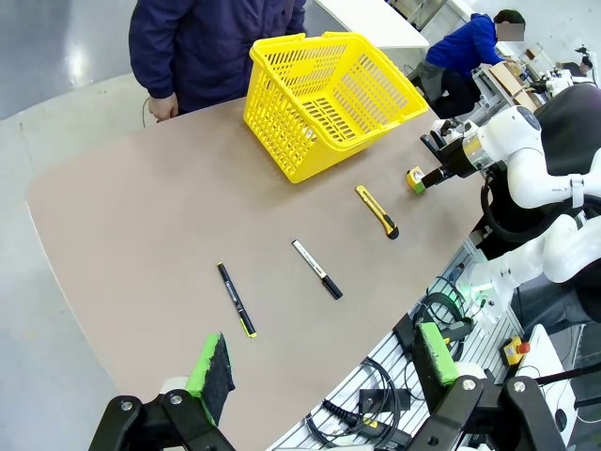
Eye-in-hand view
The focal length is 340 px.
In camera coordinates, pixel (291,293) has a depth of 59.3 centimeters.
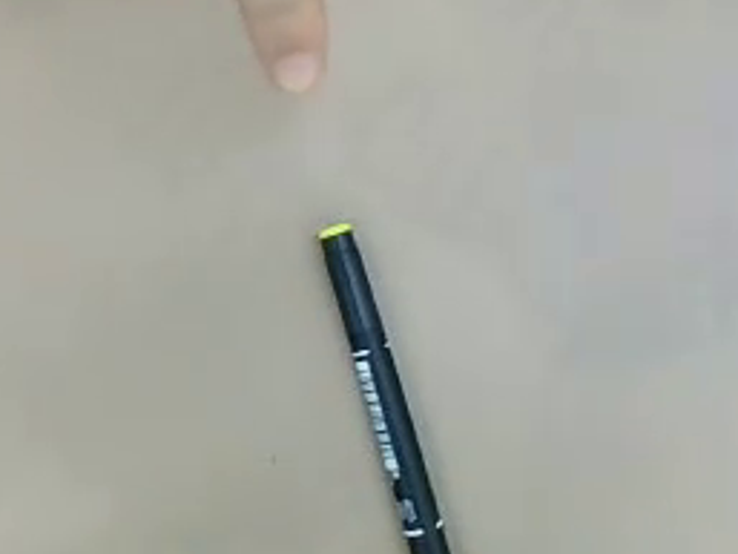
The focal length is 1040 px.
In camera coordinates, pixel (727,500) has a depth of 29.3 centimeters.
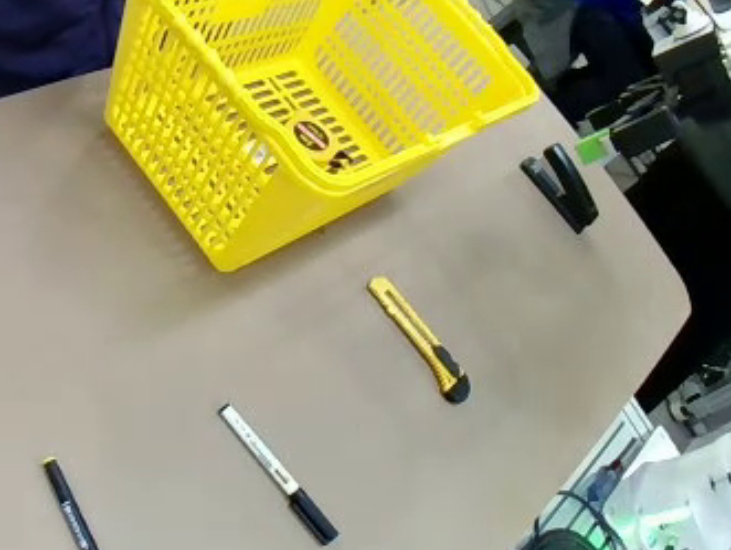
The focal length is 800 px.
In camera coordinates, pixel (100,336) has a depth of 59.0 centimeters.
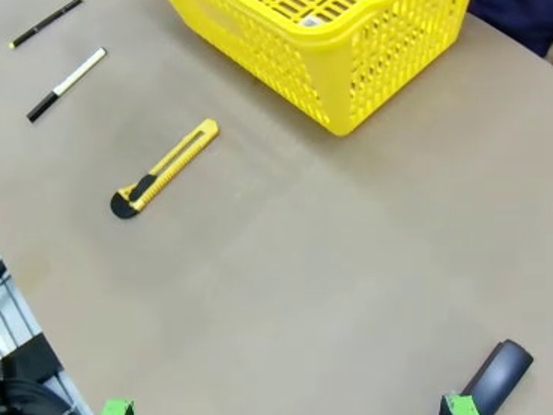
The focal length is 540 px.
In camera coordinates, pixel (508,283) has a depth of 45.2 centimeters.
